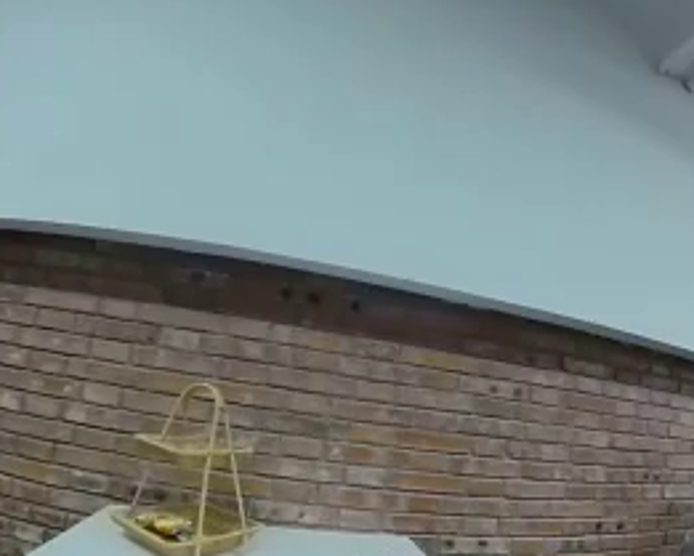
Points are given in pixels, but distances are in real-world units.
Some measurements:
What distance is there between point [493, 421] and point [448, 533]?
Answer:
My estimate is 34.8 cm.
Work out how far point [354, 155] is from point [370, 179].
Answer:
They're about 8.1 cm apart.
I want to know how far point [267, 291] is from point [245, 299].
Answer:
Roughly 6.0 cm in a straight line.
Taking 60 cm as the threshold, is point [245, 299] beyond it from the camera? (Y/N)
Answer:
Y
